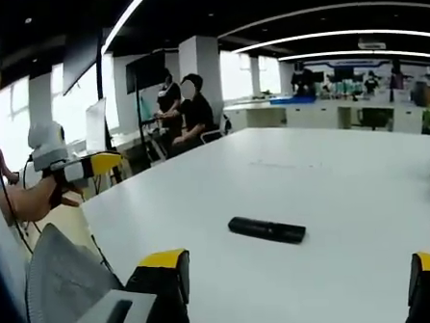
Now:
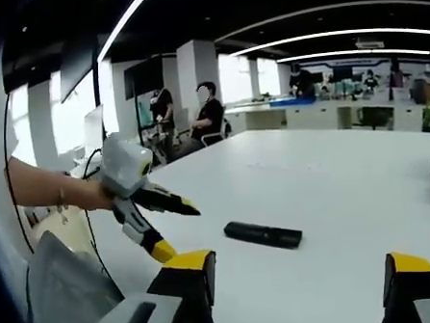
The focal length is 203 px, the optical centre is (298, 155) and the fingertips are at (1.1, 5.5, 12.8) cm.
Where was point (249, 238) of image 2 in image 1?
[253, 233]
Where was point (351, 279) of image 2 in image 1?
[355, 274]
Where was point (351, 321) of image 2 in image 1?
[356, 316]
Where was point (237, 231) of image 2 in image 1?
[241, 226]
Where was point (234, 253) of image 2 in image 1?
[238, 247]
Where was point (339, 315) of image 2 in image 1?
[343, 310]
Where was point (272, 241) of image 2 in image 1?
[276, 236]
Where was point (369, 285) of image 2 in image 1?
[374, 283]
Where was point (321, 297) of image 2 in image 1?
[326, 291]
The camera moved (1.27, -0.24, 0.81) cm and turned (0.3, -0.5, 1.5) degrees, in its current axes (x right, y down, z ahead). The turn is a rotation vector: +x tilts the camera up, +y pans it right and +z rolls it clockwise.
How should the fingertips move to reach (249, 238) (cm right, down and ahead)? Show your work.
Same point in image 1: (253, 233)
Lens distortion: small
Without the rotation = (253, 233) rotated by (-0.3, 0.5, -1.5) degrees = (257, 235)
Disparity in x = 257 - 249 = 8 px, too small to triangulate
Depth: about 33.7 cm
Right of the camera: about -8.7 cm
Down from the camera: about 15.0 cm
Offset = (right, down, depth) - fingertips = (-8.7, 15.0, 33.7) - (1.1, 5.5, 12.8) = (-9.8, 9.5, 20.9) cm
Between the fingers? no
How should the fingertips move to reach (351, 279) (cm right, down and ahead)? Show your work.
Same point in image 1: (355, 274)
Lens distortion: too large to triangulate
Depth: about 24.0 cm
Right of the camera: about 7.5 cm
Down from the camera: about 17.4 cm
Offset = (right, down, depth) - fingertips = (7.5, 17.4, 24.0) - (1.1, 5.5, 12.8) = (6.4, 11.9, 11.2) cm
Between the fingers? no
